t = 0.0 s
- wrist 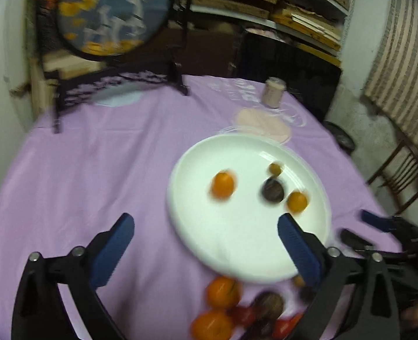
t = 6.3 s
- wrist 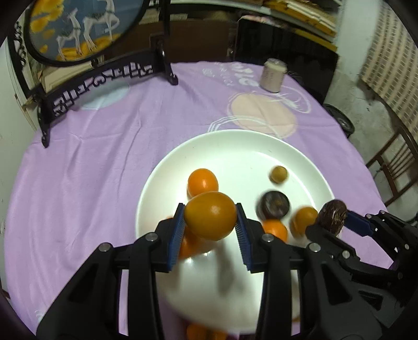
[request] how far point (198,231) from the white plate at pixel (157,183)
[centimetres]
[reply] around 9.4 centimetres
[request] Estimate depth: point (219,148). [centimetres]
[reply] around 22.7 centimetres
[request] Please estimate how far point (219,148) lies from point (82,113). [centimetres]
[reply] around 35.5 centimetres
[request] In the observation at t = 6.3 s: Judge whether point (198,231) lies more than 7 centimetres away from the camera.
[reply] yes
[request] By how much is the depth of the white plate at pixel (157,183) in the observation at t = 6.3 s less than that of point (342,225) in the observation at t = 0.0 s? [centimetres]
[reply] 8.4 centimetres
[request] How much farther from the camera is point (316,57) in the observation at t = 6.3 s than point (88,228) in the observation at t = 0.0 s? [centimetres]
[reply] 67.5 centimetres
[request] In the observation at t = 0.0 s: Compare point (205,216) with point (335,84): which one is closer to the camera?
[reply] point (205,216)
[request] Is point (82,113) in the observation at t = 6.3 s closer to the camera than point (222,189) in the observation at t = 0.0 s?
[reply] no
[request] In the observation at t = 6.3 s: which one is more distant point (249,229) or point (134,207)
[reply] point (134,207)
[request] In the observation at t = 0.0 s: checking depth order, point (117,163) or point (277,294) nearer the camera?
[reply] point (277,294)
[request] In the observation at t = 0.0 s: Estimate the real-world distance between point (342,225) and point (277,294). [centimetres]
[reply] around 20.4 centimetres
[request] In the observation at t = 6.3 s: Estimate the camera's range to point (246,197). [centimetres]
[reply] around 20.2 centimetres
